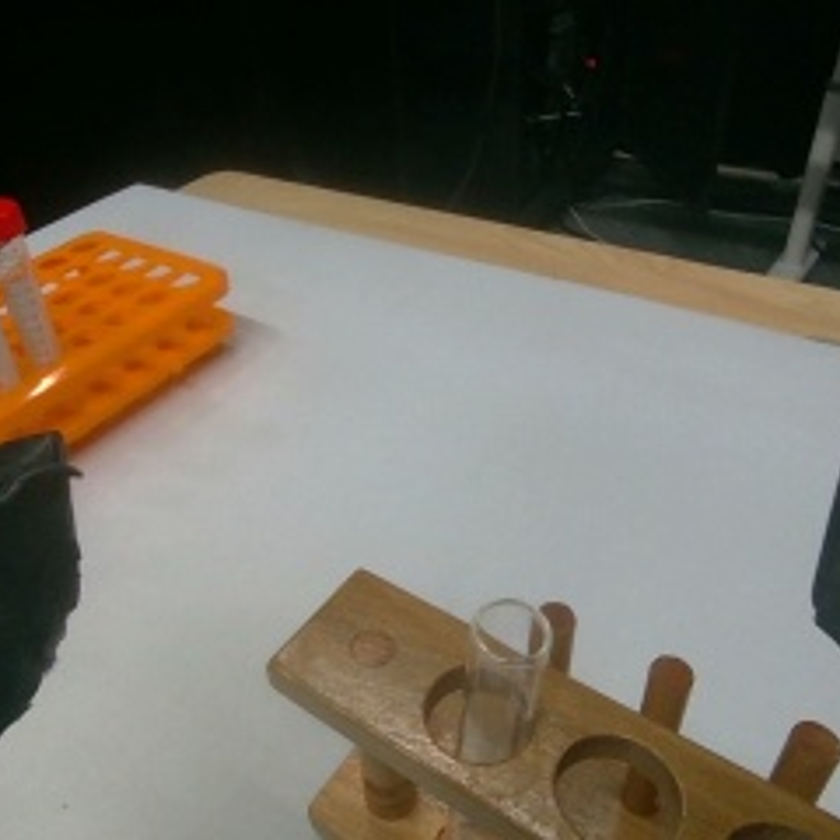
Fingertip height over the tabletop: 16 cm.
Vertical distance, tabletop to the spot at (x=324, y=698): 9 cm.
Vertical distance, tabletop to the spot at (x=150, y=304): 4 cm.
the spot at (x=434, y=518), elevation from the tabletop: 0 cm.
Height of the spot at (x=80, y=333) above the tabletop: 5 cm.
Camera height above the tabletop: 23 cm.
